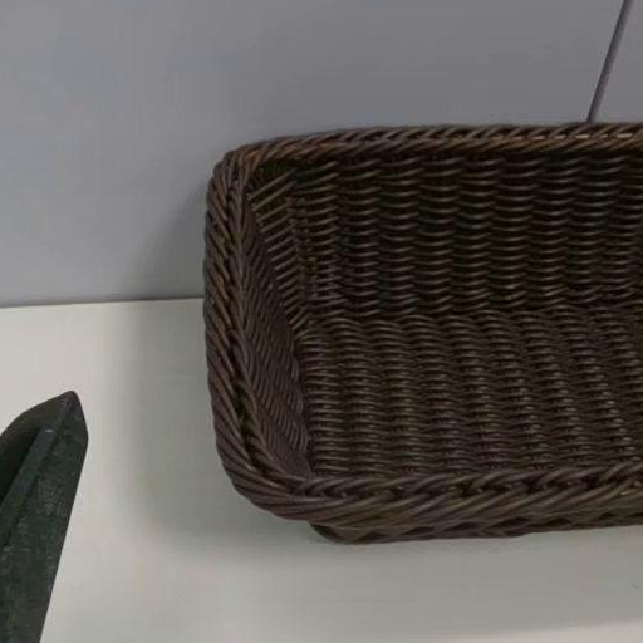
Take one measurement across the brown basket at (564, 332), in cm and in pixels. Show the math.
Actual size ≈ 19.1 cm
Edges: (589, 121), (610, 525)
Apparent size = sqrt((610 - 589)^2 + (525 - 121)^2) = 405 px
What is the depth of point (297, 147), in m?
0.373
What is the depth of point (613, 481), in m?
0.283
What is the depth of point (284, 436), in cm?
36.1
